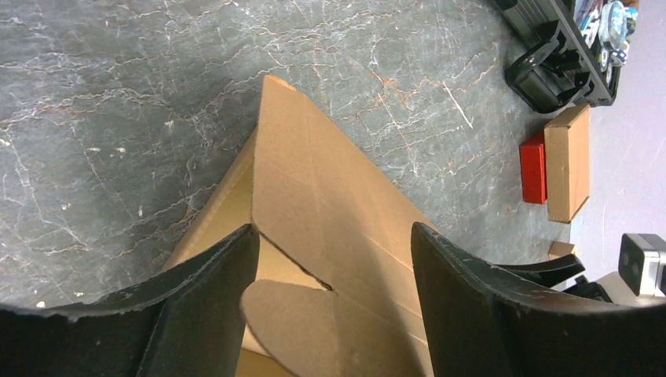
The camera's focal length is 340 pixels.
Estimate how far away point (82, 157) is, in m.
0.155
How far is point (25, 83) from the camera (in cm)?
14.1
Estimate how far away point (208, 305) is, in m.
0.090
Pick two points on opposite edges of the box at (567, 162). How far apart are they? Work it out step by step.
True span ≈ 14.4 cm
Edge pixels: (567, 109), (567, 222)
Span in the image = 222 - 109 = 113 px
